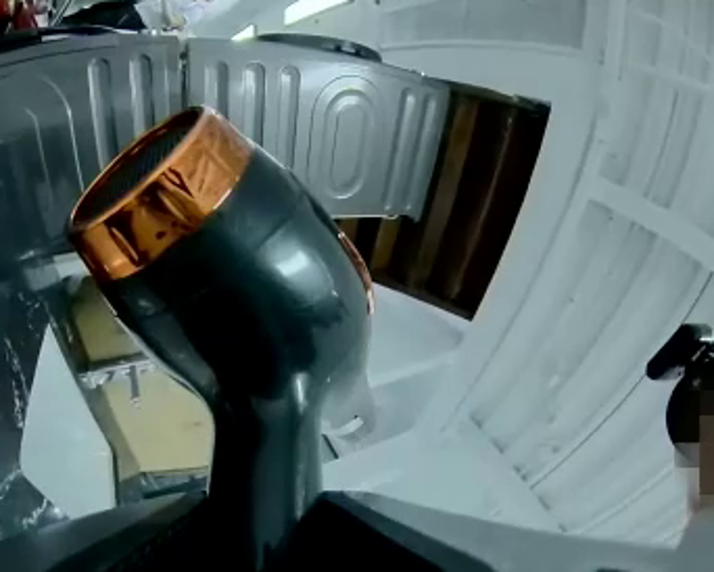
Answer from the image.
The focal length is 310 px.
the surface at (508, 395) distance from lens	7 feet.
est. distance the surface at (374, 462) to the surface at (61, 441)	7 feet.
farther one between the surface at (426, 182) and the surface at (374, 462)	The surface at (374, 462).
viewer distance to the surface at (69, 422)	1 foot.
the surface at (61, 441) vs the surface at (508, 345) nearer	The surface at (61, 441).
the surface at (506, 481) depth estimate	6 feet.
